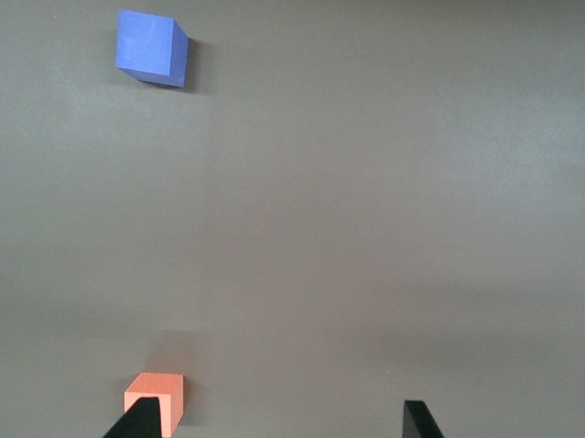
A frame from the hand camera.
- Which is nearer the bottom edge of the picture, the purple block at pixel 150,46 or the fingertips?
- the fingertips
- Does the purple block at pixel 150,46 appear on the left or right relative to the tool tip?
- left
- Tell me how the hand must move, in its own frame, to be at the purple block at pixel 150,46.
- 6.6 inches to the left, then 10.2 inches up, then 12.8 inches forward
